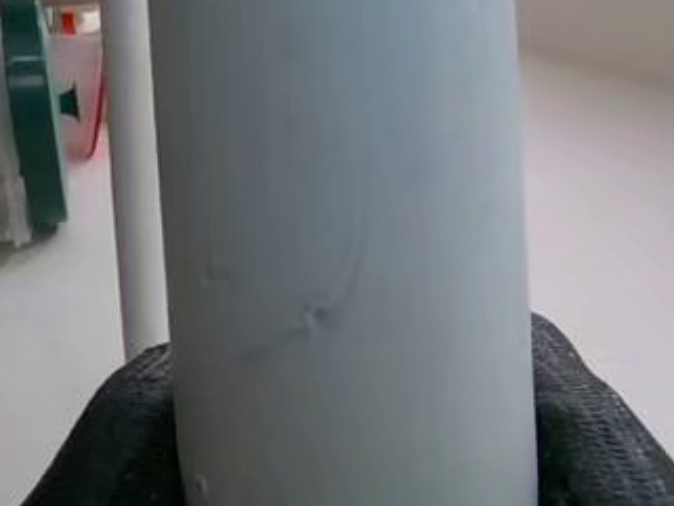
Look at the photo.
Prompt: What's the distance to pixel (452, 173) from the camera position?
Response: Approx. 61 mm.

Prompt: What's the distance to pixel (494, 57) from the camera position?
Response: Approx. 64 mm.

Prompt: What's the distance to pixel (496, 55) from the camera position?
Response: Approx. 64 mm.

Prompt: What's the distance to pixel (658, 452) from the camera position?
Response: Approx. 68 mm.

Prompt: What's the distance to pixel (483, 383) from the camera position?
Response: Approx. 63 mm.

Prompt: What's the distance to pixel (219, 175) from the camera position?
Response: Approx. 61 mm.

